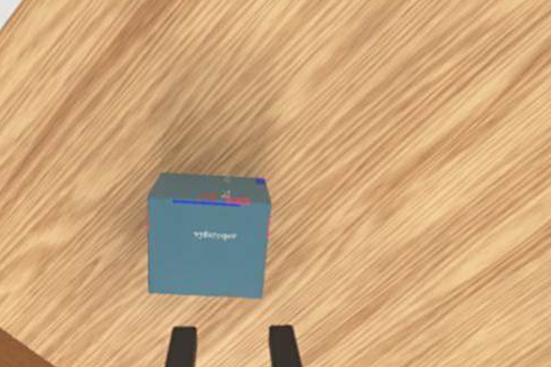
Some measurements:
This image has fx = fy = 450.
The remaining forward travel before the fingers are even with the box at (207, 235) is 9.7 cm.
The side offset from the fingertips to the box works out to 1.2 cm to the left.
